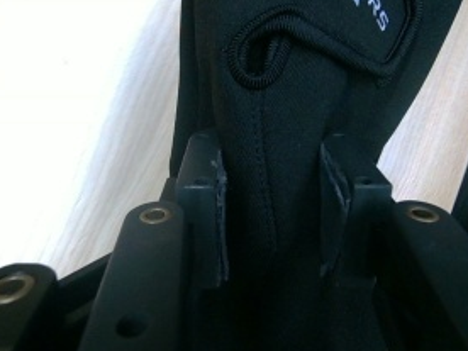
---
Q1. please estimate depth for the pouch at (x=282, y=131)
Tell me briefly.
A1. Maybe 3.6 inches.

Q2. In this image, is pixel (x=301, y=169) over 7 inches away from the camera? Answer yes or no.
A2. no

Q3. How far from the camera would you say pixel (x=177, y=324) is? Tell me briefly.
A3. Depth: 2.0 inches.

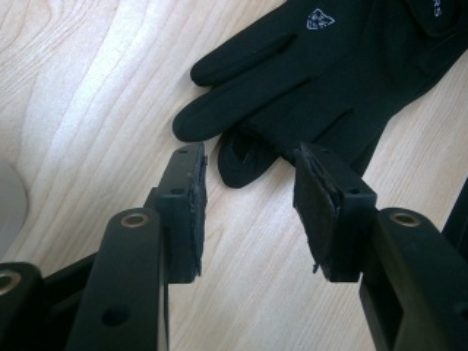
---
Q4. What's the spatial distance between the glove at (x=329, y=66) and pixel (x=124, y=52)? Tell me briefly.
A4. Somewhere around 4.9 inches.

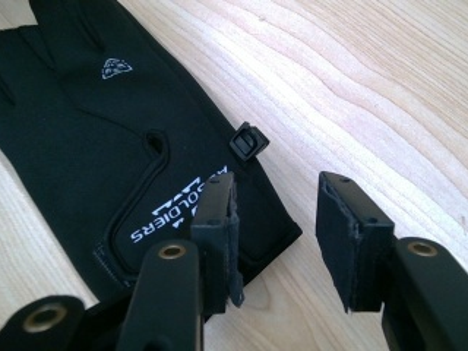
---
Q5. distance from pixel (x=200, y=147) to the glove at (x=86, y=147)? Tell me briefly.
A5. Straight line: 2.3 inches.

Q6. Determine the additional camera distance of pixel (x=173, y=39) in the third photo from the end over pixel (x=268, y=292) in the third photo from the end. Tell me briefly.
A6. 4.1 inches farther.

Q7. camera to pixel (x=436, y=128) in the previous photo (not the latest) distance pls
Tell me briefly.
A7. The camera is 8.7 inches from pixel (x=436, y=128) in the previous photo (not the latest).

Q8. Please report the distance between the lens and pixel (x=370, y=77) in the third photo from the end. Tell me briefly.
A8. It's 3.9 inches away.

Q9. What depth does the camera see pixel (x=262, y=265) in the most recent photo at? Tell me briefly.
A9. Approximately 5.9 inches.

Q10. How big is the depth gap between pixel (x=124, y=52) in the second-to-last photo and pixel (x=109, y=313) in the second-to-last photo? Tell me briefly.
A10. Estimated 5.3 inches.

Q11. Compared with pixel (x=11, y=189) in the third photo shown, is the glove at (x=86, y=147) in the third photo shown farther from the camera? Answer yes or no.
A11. no

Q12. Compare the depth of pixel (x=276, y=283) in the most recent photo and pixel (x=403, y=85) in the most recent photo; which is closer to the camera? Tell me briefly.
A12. I'd say pixel (x=276, y=283) in the most recent photo.

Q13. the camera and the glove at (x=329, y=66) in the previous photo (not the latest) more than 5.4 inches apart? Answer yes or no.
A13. yes

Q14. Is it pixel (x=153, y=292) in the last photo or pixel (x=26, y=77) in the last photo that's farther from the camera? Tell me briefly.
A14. Farther: pixel (x=26, y=77) in the last photo

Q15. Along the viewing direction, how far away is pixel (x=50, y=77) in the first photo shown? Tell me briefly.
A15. The depth is 7.9 inches.

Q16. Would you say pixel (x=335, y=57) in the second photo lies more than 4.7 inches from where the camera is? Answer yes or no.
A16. yes

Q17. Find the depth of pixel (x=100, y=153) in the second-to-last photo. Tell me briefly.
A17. Around 6.9 inches.

